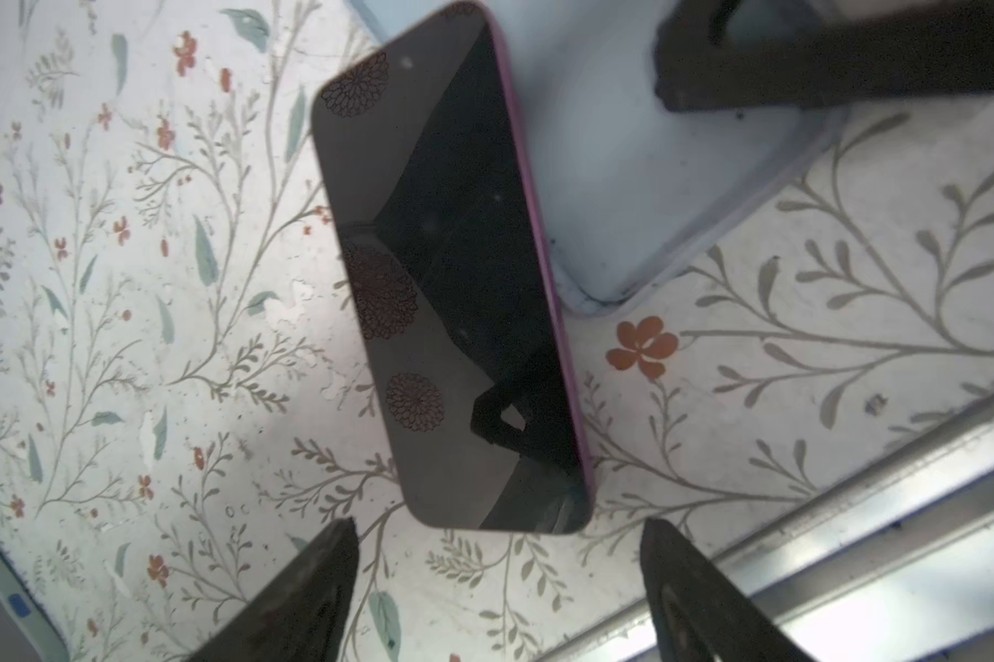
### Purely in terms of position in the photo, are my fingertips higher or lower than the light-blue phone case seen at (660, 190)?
lower

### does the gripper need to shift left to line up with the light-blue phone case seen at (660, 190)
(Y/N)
N

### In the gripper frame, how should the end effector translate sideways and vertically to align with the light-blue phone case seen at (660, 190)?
right 43 mm, up 74 mm

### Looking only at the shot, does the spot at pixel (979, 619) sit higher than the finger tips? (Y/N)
N

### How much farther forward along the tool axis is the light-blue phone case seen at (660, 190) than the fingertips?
46 mm

